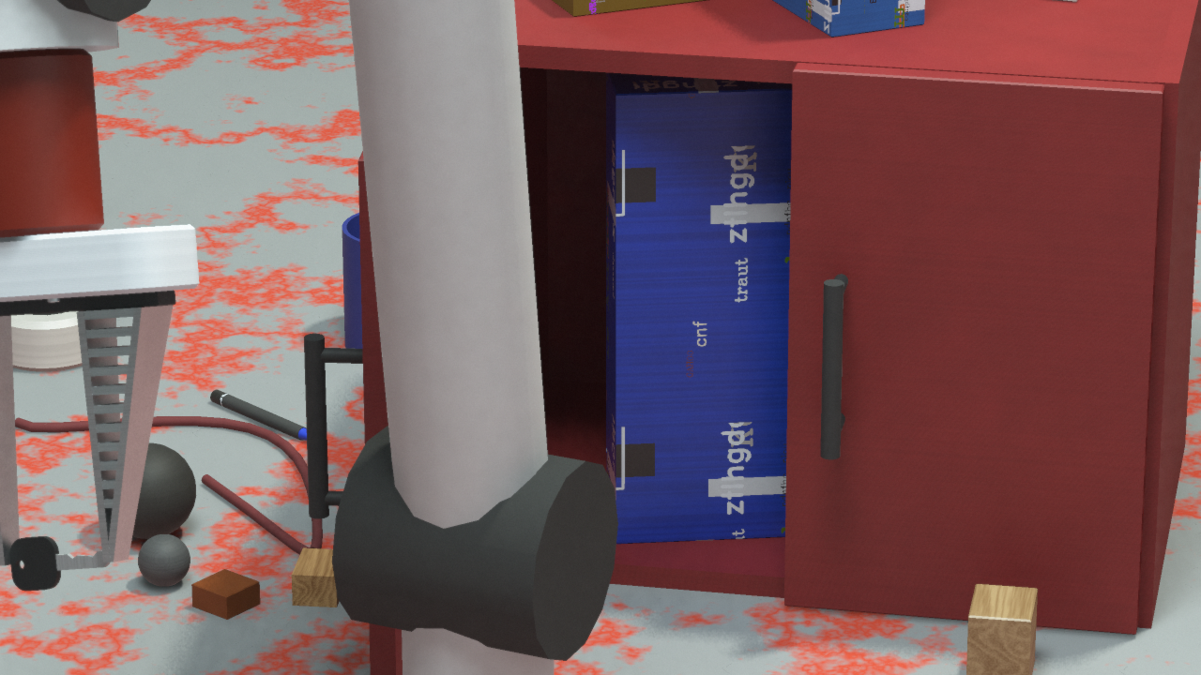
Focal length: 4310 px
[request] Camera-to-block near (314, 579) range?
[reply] Estimated at 2.46 m.
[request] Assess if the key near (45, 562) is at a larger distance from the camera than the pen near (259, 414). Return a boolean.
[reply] False
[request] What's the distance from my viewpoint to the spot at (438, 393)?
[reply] Looks like 2.07 m.
